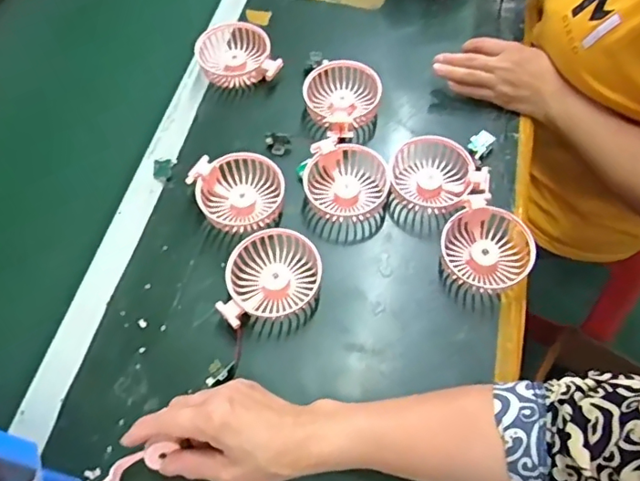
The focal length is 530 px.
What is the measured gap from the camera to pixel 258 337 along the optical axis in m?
0.513

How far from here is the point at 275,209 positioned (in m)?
0.561

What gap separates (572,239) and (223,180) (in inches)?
18.72

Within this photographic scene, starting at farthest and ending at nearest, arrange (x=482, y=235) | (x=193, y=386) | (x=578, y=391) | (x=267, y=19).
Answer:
(x=267, y=19) → (x=482, y=235) → (x=193, y=386) → (x=578, y=391)

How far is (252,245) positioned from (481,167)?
25.6cm

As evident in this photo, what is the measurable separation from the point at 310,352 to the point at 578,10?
0.443 m

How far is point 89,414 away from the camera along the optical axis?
0.488 meters

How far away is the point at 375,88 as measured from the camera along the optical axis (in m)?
0.628

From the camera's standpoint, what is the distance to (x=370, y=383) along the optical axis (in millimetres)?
483

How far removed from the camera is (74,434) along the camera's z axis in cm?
48.0

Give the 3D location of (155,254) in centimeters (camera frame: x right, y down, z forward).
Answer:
(-17.1, 1.4, 56.7)

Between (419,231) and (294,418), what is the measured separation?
24.7 centimetres

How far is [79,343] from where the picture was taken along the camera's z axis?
20.54 inches

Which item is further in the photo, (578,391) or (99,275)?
(99,275)

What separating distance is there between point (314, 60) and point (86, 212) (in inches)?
14.99

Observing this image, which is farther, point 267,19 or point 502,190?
point 267,19

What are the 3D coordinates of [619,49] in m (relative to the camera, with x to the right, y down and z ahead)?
(0.294, -0.187, 0.510)

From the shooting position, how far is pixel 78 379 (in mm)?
504

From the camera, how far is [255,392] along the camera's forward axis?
43.6 cm

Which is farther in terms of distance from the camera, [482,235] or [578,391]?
[482,235]

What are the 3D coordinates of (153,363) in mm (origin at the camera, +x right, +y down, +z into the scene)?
(-154, 115, 506)

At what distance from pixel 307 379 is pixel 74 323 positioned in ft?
0.780

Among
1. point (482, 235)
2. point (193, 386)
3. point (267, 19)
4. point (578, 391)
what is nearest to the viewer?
point (578, 391)
